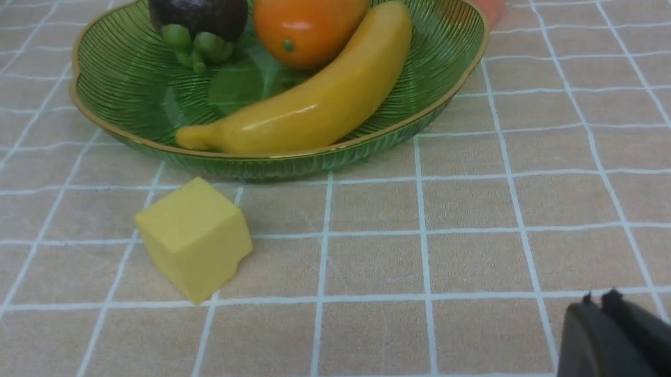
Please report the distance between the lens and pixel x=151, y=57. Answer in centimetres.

It's 41.4 cm away.

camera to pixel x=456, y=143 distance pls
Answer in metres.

Roughly 0.338 m.

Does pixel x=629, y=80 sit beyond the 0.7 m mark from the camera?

No

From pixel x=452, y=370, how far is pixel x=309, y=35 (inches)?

Straight line: 8.6 in.

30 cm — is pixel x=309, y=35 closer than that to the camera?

No

